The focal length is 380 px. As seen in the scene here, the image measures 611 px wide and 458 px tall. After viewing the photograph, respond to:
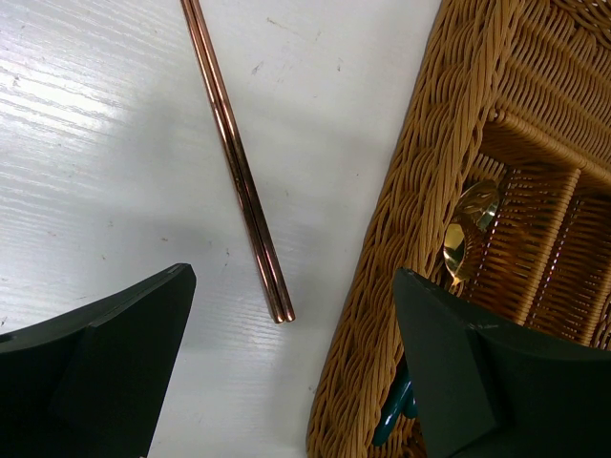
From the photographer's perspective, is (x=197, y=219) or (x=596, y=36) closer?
(x=197, y=219)

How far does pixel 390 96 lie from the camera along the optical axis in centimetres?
23.7

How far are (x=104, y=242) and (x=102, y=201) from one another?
2.1 centimetres

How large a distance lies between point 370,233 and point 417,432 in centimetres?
17.6

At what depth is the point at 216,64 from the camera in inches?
7.50

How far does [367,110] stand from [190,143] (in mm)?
109

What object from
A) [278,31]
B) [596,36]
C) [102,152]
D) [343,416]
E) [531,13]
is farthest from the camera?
[596,36]

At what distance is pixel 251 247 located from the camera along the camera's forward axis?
0.222 meters

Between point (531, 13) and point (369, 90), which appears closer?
point (369, 90)

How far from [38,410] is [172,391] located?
6.76 inches

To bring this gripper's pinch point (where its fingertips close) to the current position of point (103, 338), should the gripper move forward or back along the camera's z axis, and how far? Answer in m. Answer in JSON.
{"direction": "back", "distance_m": 0.064}

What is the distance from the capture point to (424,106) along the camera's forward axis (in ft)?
0.745

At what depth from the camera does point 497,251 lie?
0.271 meters

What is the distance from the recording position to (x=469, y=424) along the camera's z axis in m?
0.081

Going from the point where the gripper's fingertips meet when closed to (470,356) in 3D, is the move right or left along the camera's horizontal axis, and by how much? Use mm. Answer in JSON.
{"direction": "right", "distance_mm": 42}

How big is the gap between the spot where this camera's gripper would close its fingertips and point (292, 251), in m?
0.084

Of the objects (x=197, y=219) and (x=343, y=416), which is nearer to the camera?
(x=197, y=219)

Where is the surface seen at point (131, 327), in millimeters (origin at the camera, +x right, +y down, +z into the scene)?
(-46, 25, 99)

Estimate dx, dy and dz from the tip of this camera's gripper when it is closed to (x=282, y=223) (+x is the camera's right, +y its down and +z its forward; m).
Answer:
(-0.008, -0.022, 0.077)

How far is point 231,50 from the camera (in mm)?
193

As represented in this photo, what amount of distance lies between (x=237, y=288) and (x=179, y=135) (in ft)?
0.303

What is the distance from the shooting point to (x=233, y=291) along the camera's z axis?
223 mm

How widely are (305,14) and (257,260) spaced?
0.141 metres

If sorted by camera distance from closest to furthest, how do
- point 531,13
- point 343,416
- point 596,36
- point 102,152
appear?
1. point 102,152
2. point 343,416
3. point 531,13
4. point 596,36

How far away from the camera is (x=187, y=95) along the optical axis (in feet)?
0.623

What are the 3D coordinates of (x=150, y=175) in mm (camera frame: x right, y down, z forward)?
(-79, -29, 191)

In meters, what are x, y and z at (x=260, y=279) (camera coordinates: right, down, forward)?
(-0.028, 0.028, 0.228)
